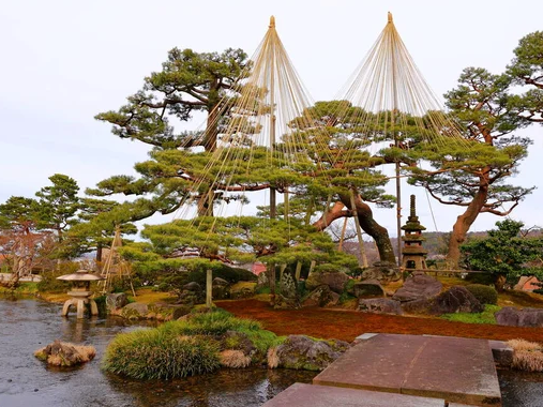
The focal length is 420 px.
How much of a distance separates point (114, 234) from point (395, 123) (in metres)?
13.8

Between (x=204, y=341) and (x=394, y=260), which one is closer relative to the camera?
(x=204, y=341)

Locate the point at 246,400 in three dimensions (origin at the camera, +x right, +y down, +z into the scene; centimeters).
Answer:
(-37, 294, 635)

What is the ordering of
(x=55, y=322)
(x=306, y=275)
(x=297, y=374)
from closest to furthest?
(x=297, y=374), (x=55, y=322), (x=306, y=275)

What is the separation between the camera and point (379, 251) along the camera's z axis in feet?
69.1

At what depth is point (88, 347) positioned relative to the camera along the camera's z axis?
9184 mm

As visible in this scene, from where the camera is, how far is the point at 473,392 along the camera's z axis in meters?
3.95

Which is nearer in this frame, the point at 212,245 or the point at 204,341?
the point at 204,341

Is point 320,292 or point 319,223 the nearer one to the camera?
point 320,292

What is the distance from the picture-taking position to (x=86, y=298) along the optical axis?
16056 mm

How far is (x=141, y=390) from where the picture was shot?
22.4 ft

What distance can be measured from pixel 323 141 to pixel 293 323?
7665 millimetres

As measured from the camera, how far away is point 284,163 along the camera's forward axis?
41.0ft

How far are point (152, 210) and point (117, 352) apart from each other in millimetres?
10267

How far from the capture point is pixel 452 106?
65.7 feet

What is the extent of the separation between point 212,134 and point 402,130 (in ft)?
28.9

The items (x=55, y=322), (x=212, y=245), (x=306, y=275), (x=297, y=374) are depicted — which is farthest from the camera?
(x=306, y=275)

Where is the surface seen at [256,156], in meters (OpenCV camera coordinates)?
(-0.47, -1.47, 13.37)

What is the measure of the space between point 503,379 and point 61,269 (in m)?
24.7

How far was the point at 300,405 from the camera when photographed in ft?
12.1

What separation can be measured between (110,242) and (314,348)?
1473 centimetres

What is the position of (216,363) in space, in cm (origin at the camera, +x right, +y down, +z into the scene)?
(-104, 305, 810)

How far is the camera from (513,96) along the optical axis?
676 inches
